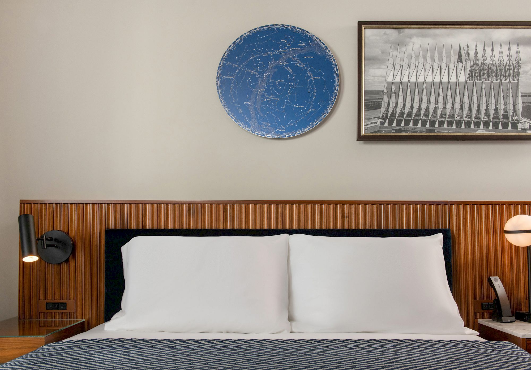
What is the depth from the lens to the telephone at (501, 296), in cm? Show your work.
Edges: (497, 276), (502, 322)
Physical span across the line of sight ≈ 24.3 cm
Span in pixels = √((502 - 497)² + (322 - 276)²) = 46 px
Focal length ≈ 360 px
Depth = focal length · physical span / span in pixels = 360 · 24.3 / 46 = 190.2 cm
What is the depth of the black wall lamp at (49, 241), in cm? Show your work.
Edges: (20, 240), (72, 241)
Physical span across the line of sight ≈ 29.5 cm
Span in pixels = √((72 - 20)² + (241 - 240)²) = 52 px
Depth = focal length · physical span / span in pixels = 360 · 29.5 / 52 = 204.2 cm
